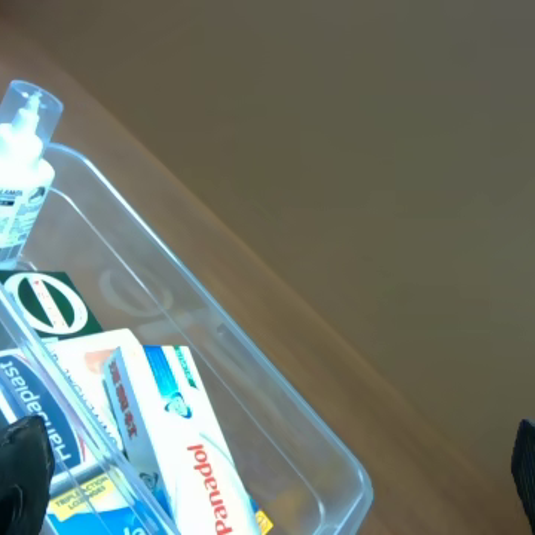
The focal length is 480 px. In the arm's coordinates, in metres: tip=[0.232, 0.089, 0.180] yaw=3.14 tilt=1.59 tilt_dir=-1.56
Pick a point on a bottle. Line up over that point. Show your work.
Bottle: pixel (0, 176)
Going straight down, the gripper lands: below the picture
Gap right in the picture ≈ -0.144 m
Gap up in the picture ≈ 0.202 m
Picture right, in the arm's axes = (cos(yaw), sin(yaw)) = (cos(3.14), sin(3.14)) = (-1.000, 0.002)
Picture up, in the arm's axes = (-sin(yaw), cos(yaw)) = (-0.002, -1.000)
Move = gap right × picture right + gap up × picture up = -0.144 × (-1.000, 0.002) + 0.202 × (-0.002, -1.000) = (0.144, -0.202) m
New position = tip + move = (0.232, 0.089) + (0.144, -0.202) = (0.376, -0.113) m
Length of the move = √(0.144² + (-0.202)²) = 0.248 m
Lined up before moving (within 0.02 m)? 0.248 ≥ 0.02, so no
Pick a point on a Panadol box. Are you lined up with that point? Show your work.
Panadol box: pixel (182, 445)
Going straight down, the gripper lands: below the picture
Gap right in the picture ≈ 0.020 m
Gap up in the picture ≈ 0.120 m
Picture right, in the arm's axes = (cos(yaw), sin(yaw)) = (cos(3.14), sin(3.14)) = (-1.000, 0.002)
Picture up, in the arm's axes = (-sin(yaw), cos(yaw)) = (-0.002, -1.000)
Move = gap right × picture right + gap up × picture up = 0.020 × (-1.000, 0.002) + 0.120 × (-0.002, -1.000) = (-0.020, -0.120) m
New position = tip + move = (0.232, 0.089) + (-0.020, -0.120) = (0.212, -0.031) m
Length of the move = √((-0.020)² + (-0.120)²) = 0.122 m
Lined up (within 0.02 m)? 0.122 ≥ 0.02, so no
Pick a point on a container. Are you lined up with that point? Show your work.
Container: pixel (214, 330)
Going straight down, the gripper lands: below the picture
Gap right in the picture ≈ 0.011 m
Gap up in the picture ≈ 0.196 m
Picture right, in the arm's axes = (cos(yaw), sin(yaw)) = (cos(3.14), sin(3.14)) = (-1.000, 0.002)
Picture up, in the arm's axes = (-sin(yaw), cos(yaw)) = (-0.002, -1.000)
Move = gap right × picture right + gap up × picture up = 0.011 × (-1.000, 0.002) + 0.196 × (-0.002, -1.000) = (-0.011, -0.196) m
New position = tip + move = (0.232, 0.089) + (-0.011, -0.196) = (0.221, -0.107) m
Length of the move = √((-0.011)² + (-0.196)²) = 0.196 m
Lined up (within 0.02 m)? 0.196 ≥ 0.02, so no
